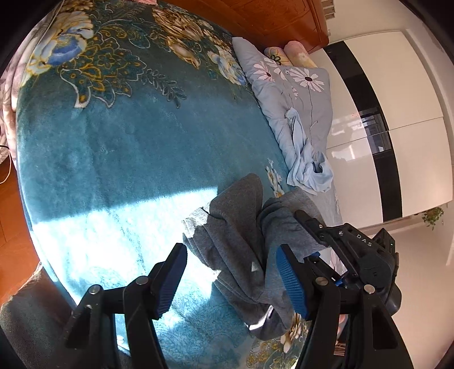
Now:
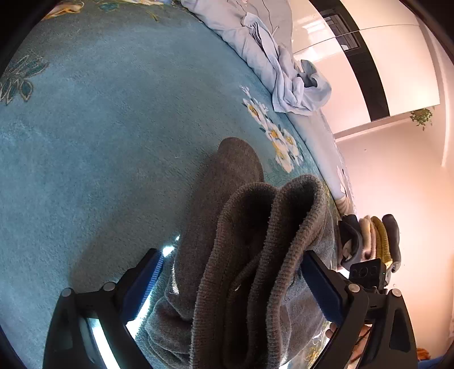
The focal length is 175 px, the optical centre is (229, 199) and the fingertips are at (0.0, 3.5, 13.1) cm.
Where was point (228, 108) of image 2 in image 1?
[255, 167]
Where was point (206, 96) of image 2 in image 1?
[246, 154]
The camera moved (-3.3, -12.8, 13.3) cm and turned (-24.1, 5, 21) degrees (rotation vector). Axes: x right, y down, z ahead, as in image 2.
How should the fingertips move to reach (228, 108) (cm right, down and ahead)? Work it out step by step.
Match in image 1: (255, 167)
Lens distortion: too large to triangulate
Depth by eye: about 22.3 cm
Right of the camera: about -0.1 cm
Down from the camera: about -12.8 cm
From the fingertips = (right, down, depth) - fingertips = (-0.1, -12.8, 22.3) - (0.0, 3.5, 13.1) = (-0.1, -16.3, 9.2) cm
Is that point where the fingertips would close? no
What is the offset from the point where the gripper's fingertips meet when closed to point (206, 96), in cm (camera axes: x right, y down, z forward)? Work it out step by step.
Match in image 1: (246, 154)
Lens distortion: too large to triangulate
Depth by eye: about 19.1 cm
Right of the camera: about -2.9 cm
Down from the camera: about -13.1 cm
From the fingertips = (right, down, depth) - fingertips = (-2.9, -13.1, 19.1) - (0.0, 3.5, 13.1) = (-2.9, -16.6, 6.0) cm
Is that point where the fingertips would close? no
